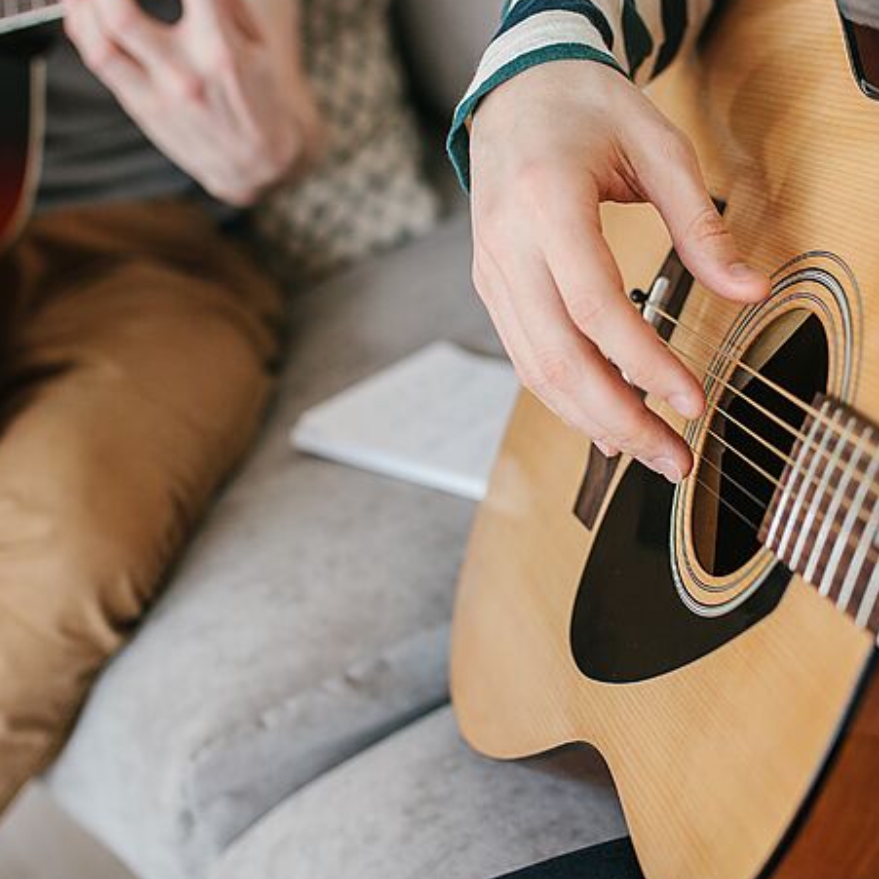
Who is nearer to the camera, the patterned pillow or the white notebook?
The white notebook.
